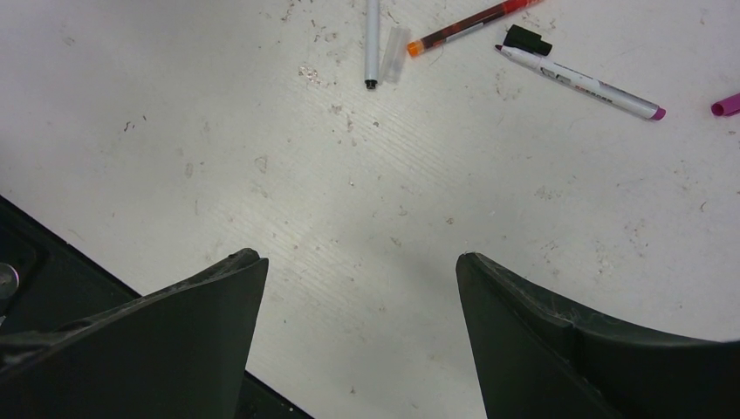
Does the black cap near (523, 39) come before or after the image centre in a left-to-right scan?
After

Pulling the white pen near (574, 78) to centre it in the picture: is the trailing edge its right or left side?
Right

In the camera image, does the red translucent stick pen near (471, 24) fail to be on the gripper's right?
No

